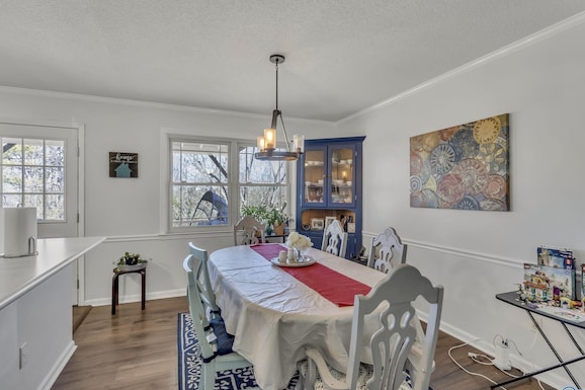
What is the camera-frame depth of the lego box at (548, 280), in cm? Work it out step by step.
Edges: (521, 284), (575, 284)
Real size across the line of sight ≈ 36.0 cm
Apparent size = 575 - 521 = 54 px
Focal length ≈ 310 px
Distance from the camera = focal length × real size / apparent size = 310 × 36.0 / 54 = 206.7 cm
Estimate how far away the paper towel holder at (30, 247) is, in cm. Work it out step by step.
Edges: (2, 256), (37, 251)
Real size across the line of sight ≈ 22.0 cm
Apparent size = √((37 - 2)² + (256 - 251)²) = 35 px
Distance from the camera = focal length × real size / apparent size = 310 × 22.0 / 35 = 194.9 cm
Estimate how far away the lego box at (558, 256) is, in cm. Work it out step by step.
Edges: (537, 256), (574, 259)
Real size across the line of sight ≈ 25.4 cm
Apparent size = √((574 - 537)² + (259 - 256)²) = 37 px
Distance from the camera = focal length × real size / apparent size = 310 × 25.4 / 37 = 212.8 cm
